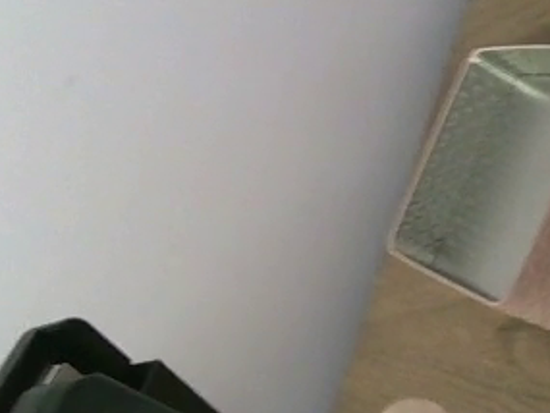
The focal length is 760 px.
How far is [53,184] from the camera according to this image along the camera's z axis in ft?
2.211

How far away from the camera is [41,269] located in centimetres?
66.7

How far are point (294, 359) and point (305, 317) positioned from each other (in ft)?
0.142

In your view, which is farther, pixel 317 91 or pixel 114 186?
pixel 317 91

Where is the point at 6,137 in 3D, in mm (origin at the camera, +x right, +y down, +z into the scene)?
(-215, -53, 664)

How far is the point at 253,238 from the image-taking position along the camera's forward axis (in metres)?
0.730

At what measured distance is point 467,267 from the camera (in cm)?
56.9

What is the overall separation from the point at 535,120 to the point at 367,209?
24.4 centimetres

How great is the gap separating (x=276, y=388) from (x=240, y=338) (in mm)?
63

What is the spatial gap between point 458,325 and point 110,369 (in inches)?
16.69

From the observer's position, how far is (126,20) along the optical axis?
70.1 centimetres

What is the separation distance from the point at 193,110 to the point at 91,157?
0.100 metres

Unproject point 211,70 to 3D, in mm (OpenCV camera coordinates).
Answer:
(-55, -123, 724)

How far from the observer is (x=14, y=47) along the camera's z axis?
0.670 meters

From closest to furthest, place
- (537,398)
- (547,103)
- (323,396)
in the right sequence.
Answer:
(537,398) → (547,103) → (323,396)

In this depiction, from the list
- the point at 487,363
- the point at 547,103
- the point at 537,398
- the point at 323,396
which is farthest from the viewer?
the point at 323,396

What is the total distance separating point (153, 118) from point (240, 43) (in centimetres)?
11.0

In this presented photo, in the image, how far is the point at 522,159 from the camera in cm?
55.6

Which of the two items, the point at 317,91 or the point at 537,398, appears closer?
the point at 537,398

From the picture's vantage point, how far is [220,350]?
0.714 meters

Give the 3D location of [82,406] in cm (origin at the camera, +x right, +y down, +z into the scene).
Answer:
(-3.2, 3.4, 13.2)

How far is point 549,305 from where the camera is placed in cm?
43.8
